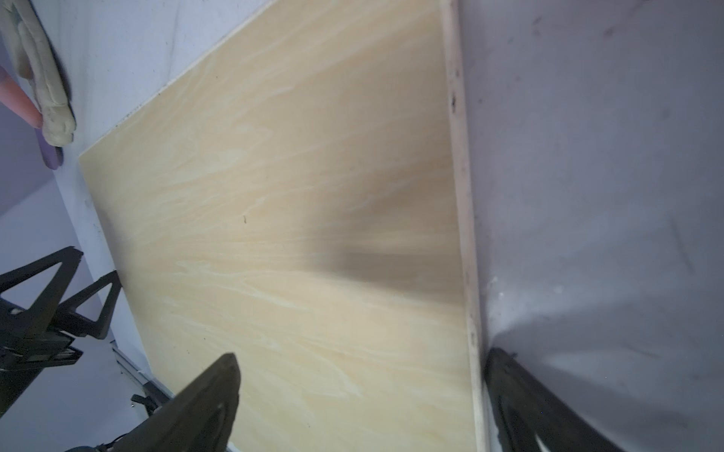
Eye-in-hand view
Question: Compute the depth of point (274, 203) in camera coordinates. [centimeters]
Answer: 13.0 centimeters.

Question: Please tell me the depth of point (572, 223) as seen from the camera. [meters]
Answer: 0.077 meters.

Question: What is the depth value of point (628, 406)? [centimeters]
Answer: 8.1 centimeters.

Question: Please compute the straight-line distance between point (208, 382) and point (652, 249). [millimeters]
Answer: 131 millimeters.

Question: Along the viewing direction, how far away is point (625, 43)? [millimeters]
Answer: 62 millimeters.

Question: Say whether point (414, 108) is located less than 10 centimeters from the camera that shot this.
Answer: Yes.

